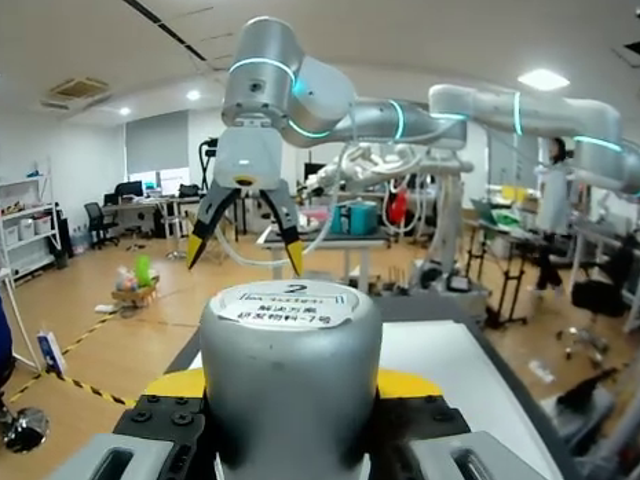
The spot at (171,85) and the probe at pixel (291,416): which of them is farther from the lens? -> spot at (171,85)
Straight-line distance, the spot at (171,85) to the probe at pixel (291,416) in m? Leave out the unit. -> 4.63
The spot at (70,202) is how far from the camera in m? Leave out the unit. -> 3.63
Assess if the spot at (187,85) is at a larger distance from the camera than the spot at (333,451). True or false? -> true
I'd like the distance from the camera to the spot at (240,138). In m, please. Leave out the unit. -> 0.34
